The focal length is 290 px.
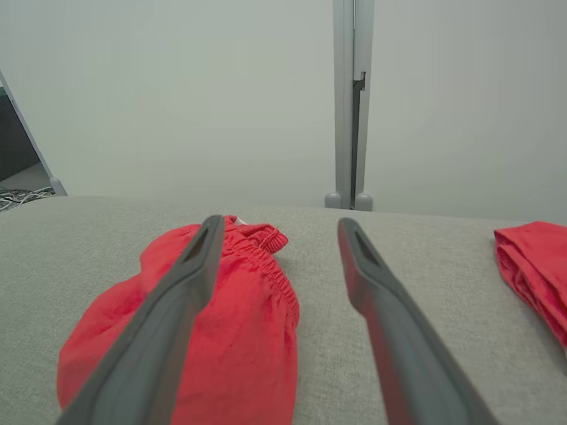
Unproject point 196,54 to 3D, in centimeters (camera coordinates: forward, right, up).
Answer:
(60.7, -18.5, 33.9)

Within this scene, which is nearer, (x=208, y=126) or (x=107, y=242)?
(x=107, y=242)

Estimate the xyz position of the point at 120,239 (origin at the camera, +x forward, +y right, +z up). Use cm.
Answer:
(37.3, -21.2, -3.5)

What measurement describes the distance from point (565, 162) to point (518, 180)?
0.08 meters

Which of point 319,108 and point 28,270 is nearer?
point 28,270

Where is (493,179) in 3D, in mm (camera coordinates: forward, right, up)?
(558, 413, 65)

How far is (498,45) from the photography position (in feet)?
1.47

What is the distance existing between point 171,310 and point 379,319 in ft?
0.17

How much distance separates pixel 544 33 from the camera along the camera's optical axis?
421mm

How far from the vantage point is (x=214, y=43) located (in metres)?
0.58

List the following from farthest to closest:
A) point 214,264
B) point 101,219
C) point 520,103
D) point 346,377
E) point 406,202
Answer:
point 406,202
point 520,103
point 101,219
point 346,377
point 214,264

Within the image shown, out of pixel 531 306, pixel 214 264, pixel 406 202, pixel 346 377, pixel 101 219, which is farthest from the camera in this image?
pixel 406 202

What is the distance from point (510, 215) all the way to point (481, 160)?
0.14 meters

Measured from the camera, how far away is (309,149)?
2.112 feet

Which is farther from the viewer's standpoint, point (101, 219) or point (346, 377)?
point (101, 219)

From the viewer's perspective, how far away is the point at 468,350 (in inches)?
7.92

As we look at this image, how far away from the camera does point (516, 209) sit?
1.881 ft

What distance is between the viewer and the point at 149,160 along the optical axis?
0.81m

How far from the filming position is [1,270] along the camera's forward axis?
1.115 ft

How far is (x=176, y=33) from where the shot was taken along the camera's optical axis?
59.8 centimetres

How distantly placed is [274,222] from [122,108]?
614 mm

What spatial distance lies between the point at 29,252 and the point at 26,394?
0.23m

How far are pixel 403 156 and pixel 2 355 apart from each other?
0.65 meters
